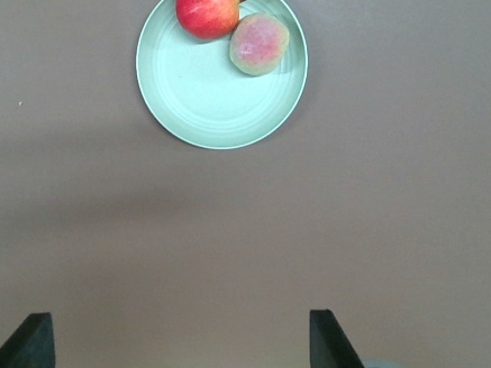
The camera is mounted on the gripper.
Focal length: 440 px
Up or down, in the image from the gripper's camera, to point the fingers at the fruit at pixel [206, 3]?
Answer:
up
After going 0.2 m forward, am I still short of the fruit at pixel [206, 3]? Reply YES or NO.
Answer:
YES
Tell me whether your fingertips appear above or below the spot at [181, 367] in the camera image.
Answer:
above
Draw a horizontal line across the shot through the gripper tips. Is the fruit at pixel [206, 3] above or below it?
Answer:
above
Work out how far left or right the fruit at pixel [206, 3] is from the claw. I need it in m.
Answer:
right: 0.009
